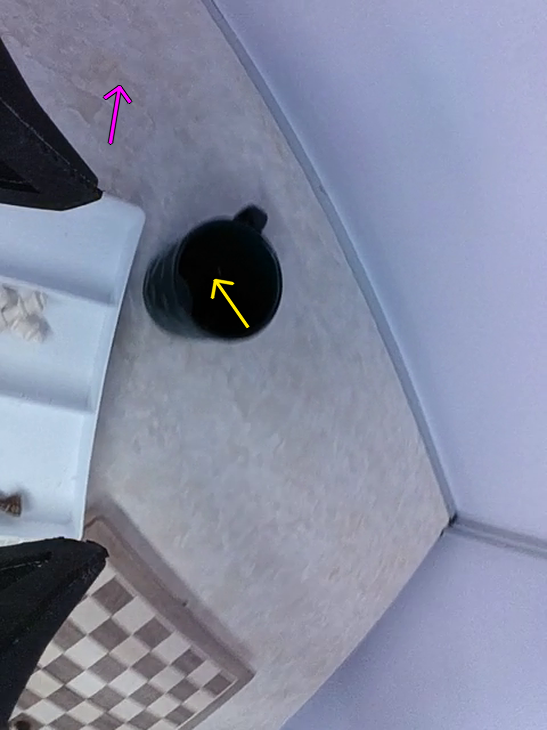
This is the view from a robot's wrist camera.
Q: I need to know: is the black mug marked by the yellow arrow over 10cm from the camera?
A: Yep.
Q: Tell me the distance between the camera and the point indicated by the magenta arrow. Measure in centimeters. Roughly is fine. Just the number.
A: 29
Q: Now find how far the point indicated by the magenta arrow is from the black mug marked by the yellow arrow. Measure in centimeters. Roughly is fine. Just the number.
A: 21
